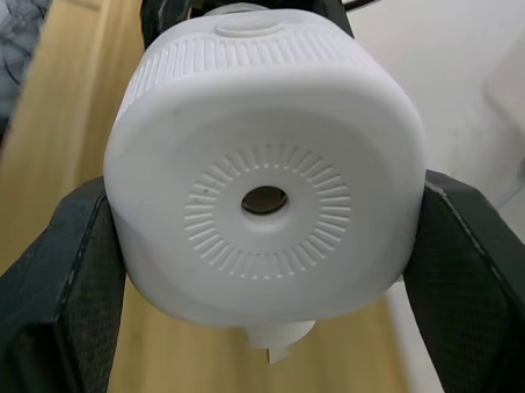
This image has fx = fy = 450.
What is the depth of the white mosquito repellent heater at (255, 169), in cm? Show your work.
Real span ≈ 5.9 cm
Edge pixels: (117, 119), (415, 227)
Apparent span = sqrt((415 - 117)^2 + (227 - 119)^2) = 317 px
Depth = focal length * real span / apparent span = 450 * 5.9 / 317 = 8.4 cm
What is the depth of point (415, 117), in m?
0.078
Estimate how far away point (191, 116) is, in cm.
7.6
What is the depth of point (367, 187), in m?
0.082
